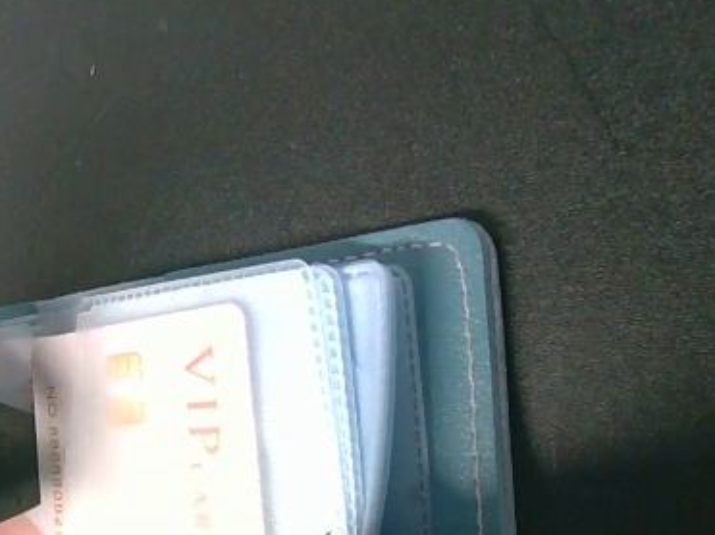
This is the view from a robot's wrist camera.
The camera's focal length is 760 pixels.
Operator: distance camera the card holder at (482, 422)
(in millimetres)
Robot: 88 mm.
Operator: What's the depth of the spot at (654, 420) in this frame in millimetres?
Robot: 83 mm.
Operator: Please report the distance between the lens and the spot at (220, 451). (in millimetres)
Robot: 104 mm.
